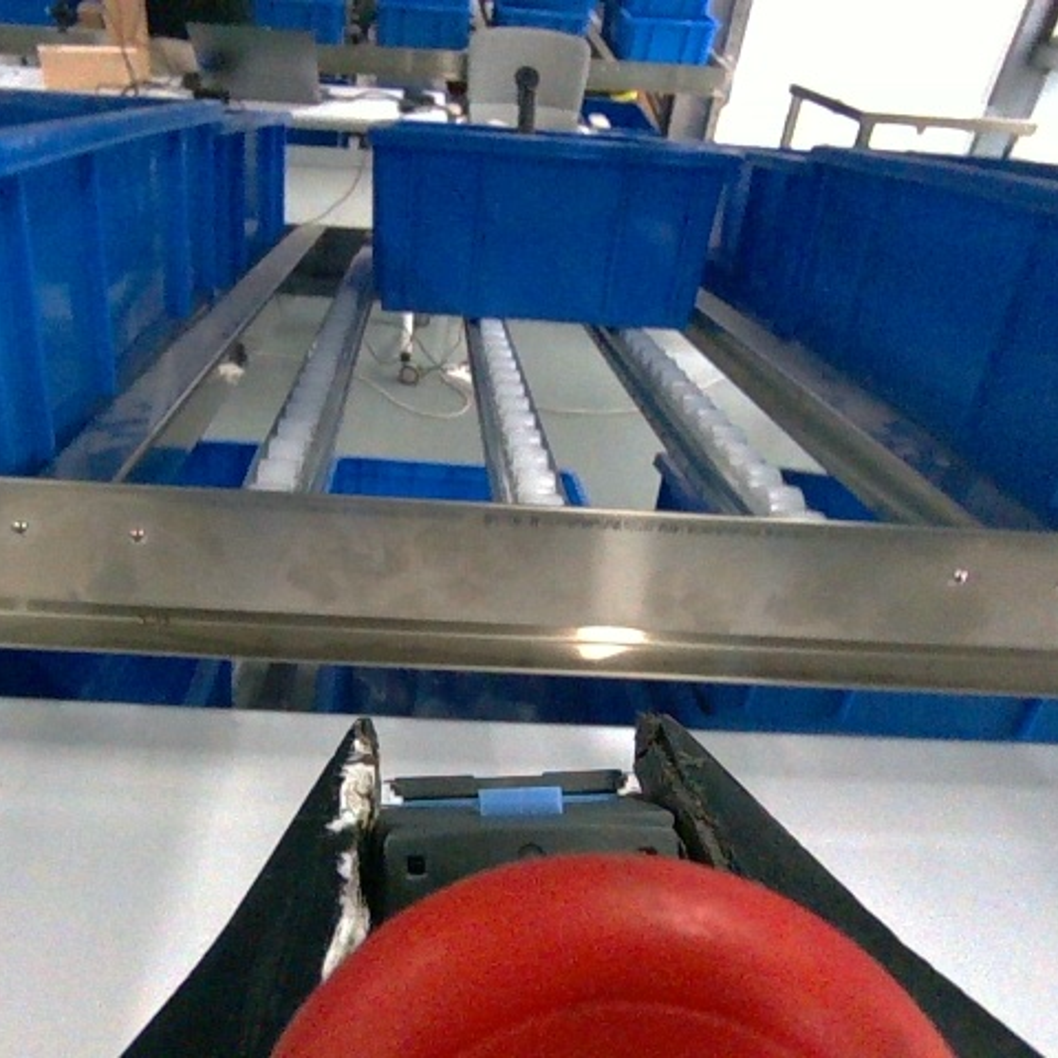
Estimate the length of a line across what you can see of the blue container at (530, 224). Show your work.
Physical size ≈ 31.5 cm
Opposite edges: (375, 216), (707, 235)
Apparent size = √((707 − 375)² + (235 − 216)²) = 333 px
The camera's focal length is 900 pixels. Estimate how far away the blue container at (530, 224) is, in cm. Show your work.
Depth = focal length × physical size / apparent size = 900 × 31.5 / 333 = 85.1 cm
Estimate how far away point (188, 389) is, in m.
0.581
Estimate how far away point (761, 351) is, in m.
0.771
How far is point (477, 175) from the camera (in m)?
0.818
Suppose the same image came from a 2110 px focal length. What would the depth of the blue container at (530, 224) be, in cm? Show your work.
Depth = focal length × physical size / apparent size = 2110 × 31.5 / 333 = 199.6 cm
